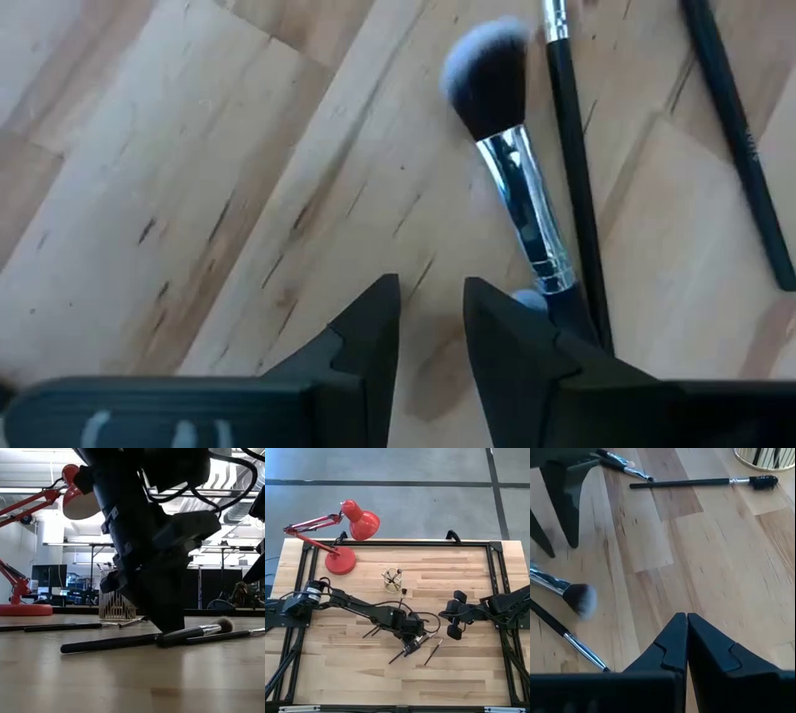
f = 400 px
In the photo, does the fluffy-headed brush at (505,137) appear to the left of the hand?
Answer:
No.
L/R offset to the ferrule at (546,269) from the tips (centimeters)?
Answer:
2.6 cm right.
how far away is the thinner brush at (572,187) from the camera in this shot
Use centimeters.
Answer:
10.0 cm.
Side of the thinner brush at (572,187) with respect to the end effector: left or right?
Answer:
Right.
